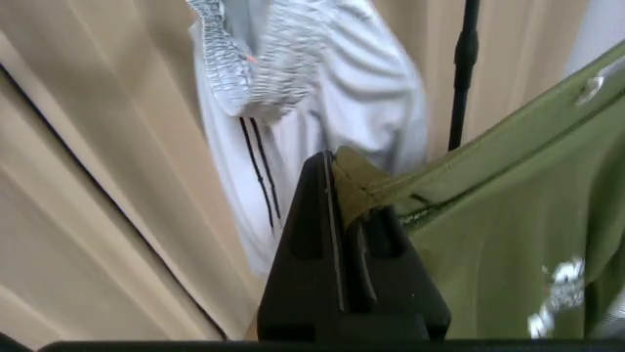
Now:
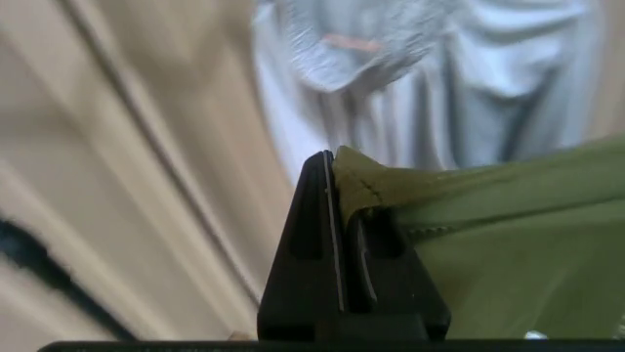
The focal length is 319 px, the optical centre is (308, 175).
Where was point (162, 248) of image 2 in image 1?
[93, 269]
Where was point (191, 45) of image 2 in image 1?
[114, 52]
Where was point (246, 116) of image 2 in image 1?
[180, 126]
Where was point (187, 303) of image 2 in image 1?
[126, 323]
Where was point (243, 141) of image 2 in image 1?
[178, 151]
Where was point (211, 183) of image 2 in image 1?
[145, 196]
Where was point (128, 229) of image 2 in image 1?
[50, 251]
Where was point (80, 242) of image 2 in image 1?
out of view
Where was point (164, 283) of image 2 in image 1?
[98, 305]
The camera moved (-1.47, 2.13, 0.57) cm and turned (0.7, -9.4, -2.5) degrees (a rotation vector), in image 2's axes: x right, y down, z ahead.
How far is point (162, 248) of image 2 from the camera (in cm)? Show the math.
Same point in image 1: (93, 269)
Lens distortion: small
Without the rotation = (93, 269) rotated by (-0.7, 9.4, 2.5) degrees = (158, 257)
Parallax in y = 257 − 248 = 9 px, too small to triangulate
Estimated depth ≈ 71.1 cm
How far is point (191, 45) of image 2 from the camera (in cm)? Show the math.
Same point in image 1: (114, 52)
Lens distortion: small
Without the rotation = (114, 52) rotated by (-0.7, 9.4, 2.5) degrees = (185, 59)
Parallax in y = 59 − 45 = 14 px
Pixels from centre = 59 − 175 = -116 px
Depth = (focal length × move down − pixels from centre × move ahead) ÷ parallax = (319 × 2.13 − (-116) × 0.57) ÷ 14 = (679.47 − (-66.12)) ÷ 14 = 745.59 ÷ 14 = 53.3 cm
